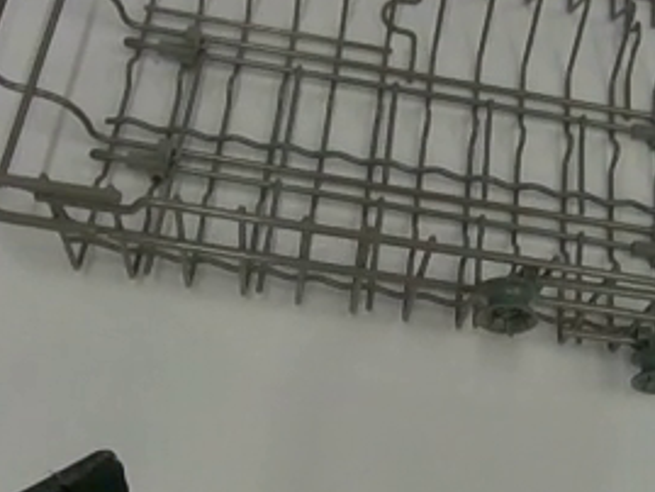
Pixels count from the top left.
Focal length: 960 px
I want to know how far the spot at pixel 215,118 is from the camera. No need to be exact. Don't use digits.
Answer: Fifty-seven centimetres
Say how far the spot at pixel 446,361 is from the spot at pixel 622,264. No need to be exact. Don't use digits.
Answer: Twelve centimetres
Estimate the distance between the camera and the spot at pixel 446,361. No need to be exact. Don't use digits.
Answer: Fifty centimetres
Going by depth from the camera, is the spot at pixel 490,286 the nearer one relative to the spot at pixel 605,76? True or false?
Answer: True
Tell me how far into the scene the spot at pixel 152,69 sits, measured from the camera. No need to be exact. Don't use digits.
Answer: Fifty-eight centimetres
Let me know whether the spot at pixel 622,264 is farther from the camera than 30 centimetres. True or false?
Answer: True
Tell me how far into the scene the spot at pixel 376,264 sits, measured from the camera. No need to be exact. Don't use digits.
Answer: Fifty-two centimetres
